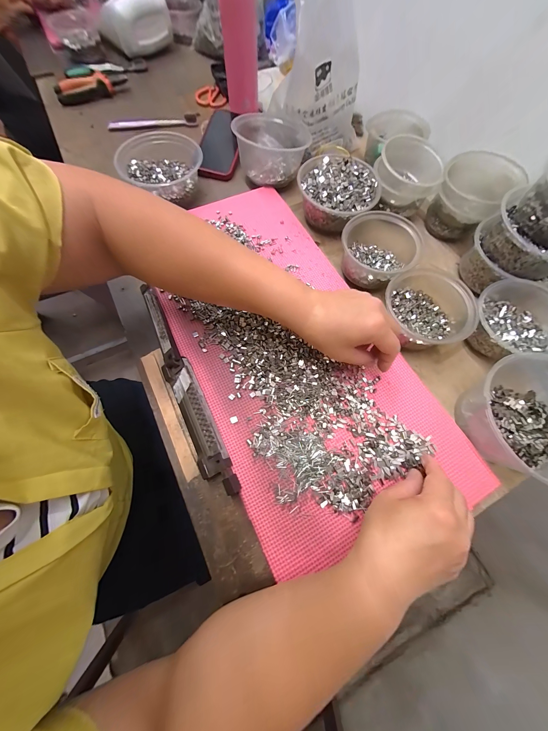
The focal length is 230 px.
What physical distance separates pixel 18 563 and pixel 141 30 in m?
1.030

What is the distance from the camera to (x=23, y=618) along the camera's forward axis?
15.7 centimetres

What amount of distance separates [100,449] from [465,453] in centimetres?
42.6

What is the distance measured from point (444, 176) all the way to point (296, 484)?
0.505 metres

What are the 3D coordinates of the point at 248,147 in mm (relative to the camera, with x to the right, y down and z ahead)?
(-49, -410, 435)

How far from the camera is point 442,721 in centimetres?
55.8

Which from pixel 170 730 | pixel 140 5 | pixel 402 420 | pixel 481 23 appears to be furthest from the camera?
pixel 140 5

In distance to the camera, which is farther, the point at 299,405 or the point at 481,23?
the point at 481,23

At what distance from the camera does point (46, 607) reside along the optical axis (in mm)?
169

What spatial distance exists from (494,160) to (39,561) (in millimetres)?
717

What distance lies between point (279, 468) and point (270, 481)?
0.018 meters

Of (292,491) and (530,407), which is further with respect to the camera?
(530,407)

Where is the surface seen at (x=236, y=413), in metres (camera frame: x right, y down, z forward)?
(-0.047, 0.060, 0.288)

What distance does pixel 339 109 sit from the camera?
407mm

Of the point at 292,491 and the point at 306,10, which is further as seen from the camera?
the point at 306,10

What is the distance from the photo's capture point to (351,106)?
0.415 meters

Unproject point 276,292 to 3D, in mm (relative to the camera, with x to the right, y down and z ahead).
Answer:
(3, -74, 232)

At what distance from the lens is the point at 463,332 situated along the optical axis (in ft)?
0.948

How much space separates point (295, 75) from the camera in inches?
14.25

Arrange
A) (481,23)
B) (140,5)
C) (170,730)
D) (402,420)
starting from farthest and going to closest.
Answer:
(140,5) > (481,23) > (402,420) > (170,730)

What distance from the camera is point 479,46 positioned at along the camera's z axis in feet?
1.232

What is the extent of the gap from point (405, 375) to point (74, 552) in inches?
15.49

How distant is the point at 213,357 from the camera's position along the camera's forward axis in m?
0.311
